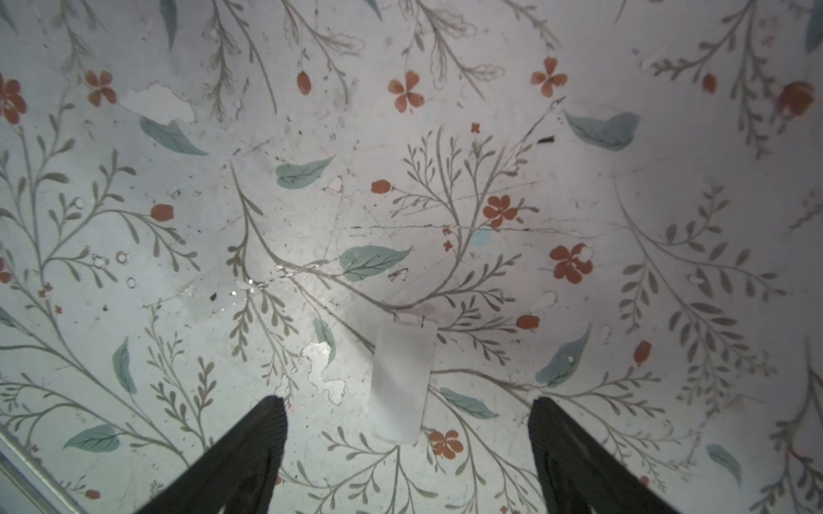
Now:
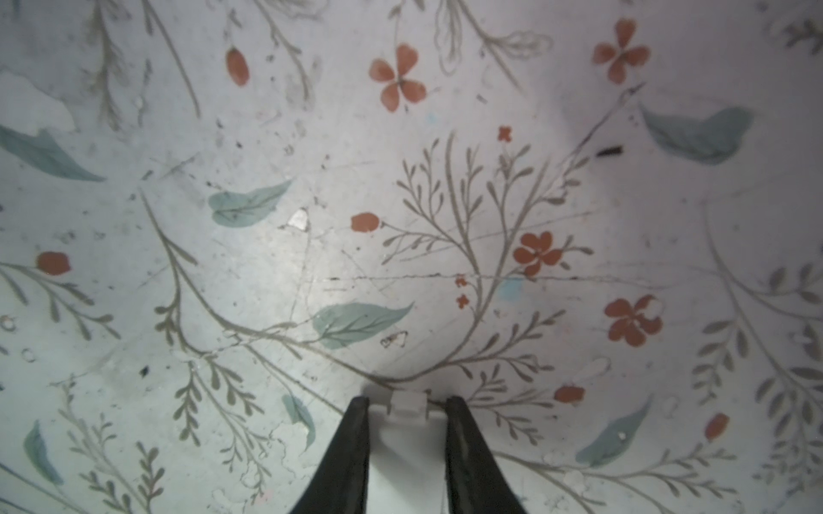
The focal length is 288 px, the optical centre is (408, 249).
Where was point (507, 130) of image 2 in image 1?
[477, 125]
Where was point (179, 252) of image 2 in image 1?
[251, 206]
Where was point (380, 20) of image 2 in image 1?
[396, 56]
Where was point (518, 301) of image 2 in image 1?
[487, 246]
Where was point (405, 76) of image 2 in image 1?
[411, 90]
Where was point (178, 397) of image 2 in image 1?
[235, 319]
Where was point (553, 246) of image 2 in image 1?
[510, 205]
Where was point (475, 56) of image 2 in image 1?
[456, 79]
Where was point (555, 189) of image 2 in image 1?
[510, 165]
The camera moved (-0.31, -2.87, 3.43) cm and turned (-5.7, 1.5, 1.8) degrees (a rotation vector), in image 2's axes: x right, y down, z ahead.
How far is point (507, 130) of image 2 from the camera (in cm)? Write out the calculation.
In image 1: (477, 125)
Lens distortion: small
Corrected for the turn = (477, 125) rotated by (5.7, -1.5, -1.8) degrees = (468, 88)
Disparity in y = 88 − 130 = -42 px
Pixels from centre = 88 − 249 = -161 px
Depth = (focal length × move down − pixels from centre × move ahead) ÷ disparity = (288 × (-2.87) − (-161) × 3.43) ÷ (-42) = (-826.56 − (-552.23)) ÷ (-42) = -274.33 ÷ (-42) = 6.5 cm
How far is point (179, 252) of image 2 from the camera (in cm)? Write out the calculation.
In image 1: (251, 206)
Lens distortion: small
Corrected for the turn = (251, 206) rotated by (5.7, -1.5, -1.8) degrees = (236, 181)
Disparity in y = 181 − 252 = -71 px
Pixels from centre = 181 − 249 = -68 px
Depth = (focal length × move down − pixels from centre × move ahead) ÷ disparity = (288 × (-2.87) − (-68) × 3.43) ÷ (-71) = (-826.56 − (-233.24)) ÷ (-71) = -593.32 ÷ (-71) = 8.4 cm
